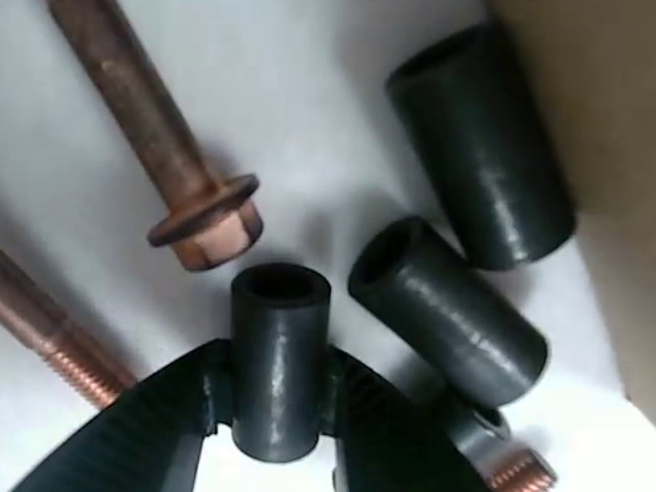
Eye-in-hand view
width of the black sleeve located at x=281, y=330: 0.7 inches
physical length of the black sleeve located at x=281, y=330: 1.5 inches
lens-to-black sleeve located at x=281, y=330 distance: 4.0 inches
